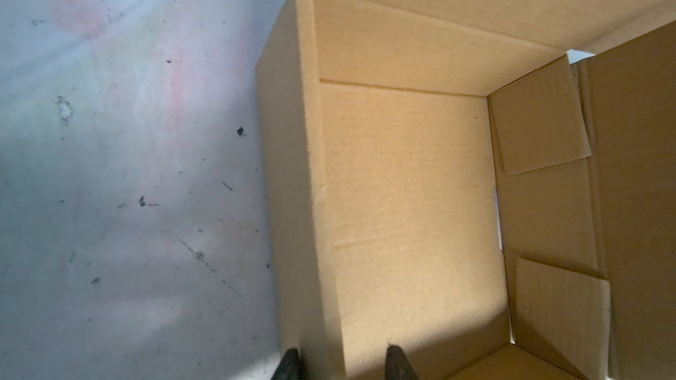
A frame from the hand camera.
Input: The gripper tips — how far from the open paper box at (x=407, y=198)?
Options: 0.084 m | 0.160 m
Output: 0.084 m
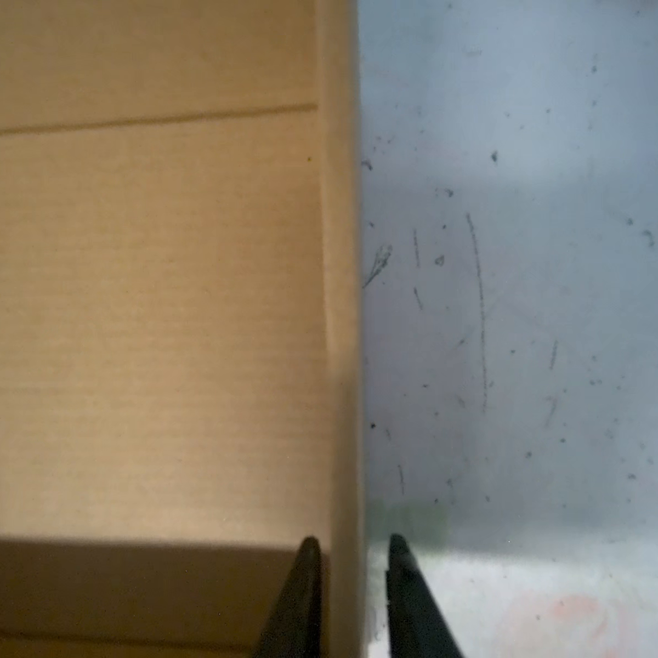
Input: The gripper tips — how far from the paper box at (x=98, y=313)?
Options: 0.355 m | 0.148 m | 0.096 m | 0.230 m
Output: 0.096 m
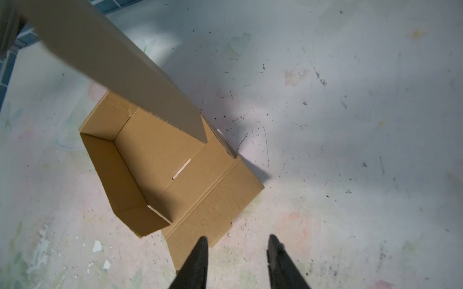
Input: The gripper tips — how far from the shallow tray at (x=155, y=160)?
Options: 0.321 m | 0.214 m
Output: 0.214 m
